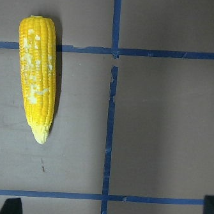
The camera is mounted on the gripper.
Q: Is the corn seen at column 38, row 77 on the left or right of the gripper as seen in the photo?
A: Left
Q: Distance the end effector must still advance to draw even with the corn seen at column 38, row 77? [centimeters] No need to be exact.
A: 25 cm
